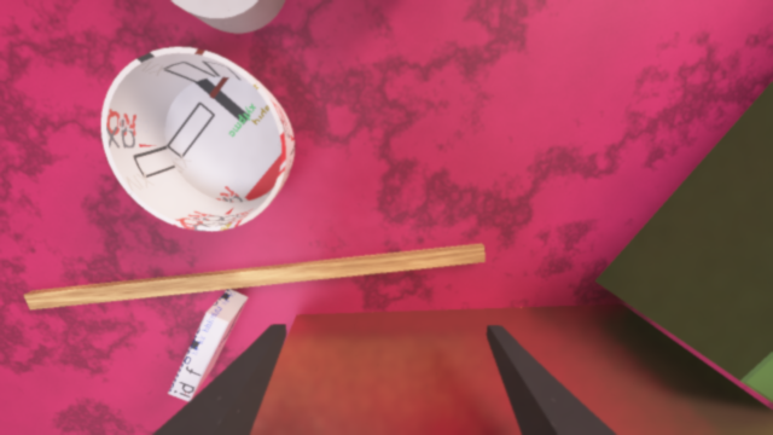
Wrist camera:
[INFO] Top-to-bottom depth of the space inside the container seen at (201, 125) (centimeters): 2.8
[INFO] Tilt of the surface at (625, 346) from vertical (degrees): 0
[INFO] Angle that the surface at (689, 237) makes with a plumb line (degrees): 0
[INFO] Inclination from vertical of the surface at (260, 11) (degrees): 0
